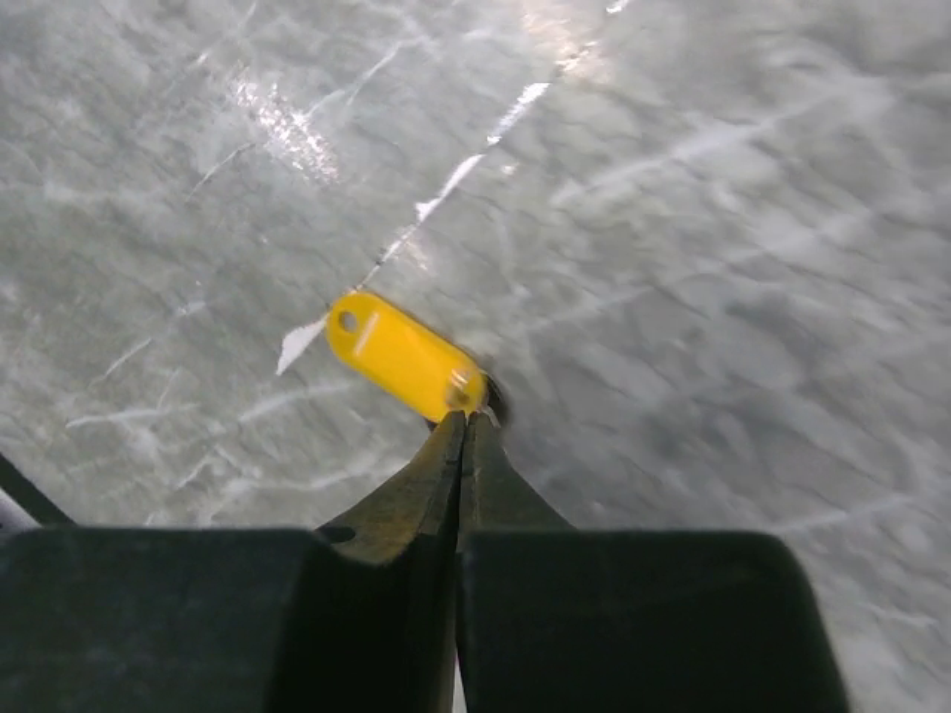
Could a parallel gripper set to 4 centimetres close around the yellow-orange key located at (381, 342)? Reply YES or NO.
YES
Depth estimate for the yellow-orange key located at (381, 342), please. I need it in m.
0.162 metres
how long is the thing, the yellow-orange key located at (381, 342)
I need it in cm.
4.9 centimetres
